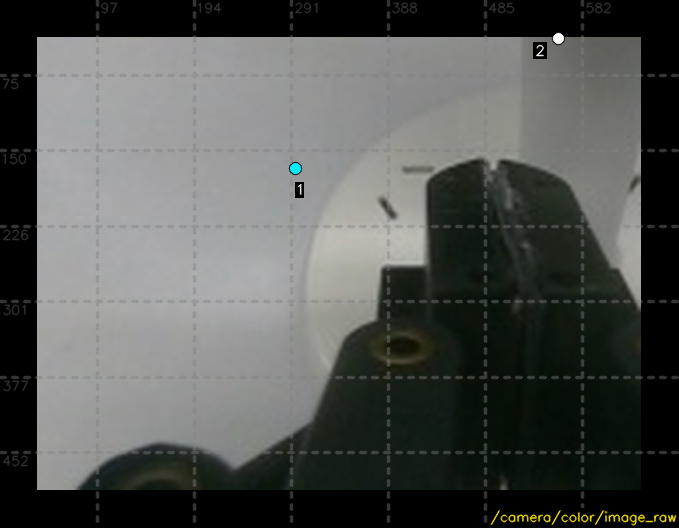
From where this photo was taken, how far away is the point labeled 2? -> I'd estimate 110 mm.
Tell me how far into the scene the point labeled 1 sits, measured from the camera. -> 233 mm or so.
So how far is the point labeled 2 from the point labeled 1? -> Around 131 mm, point to point.
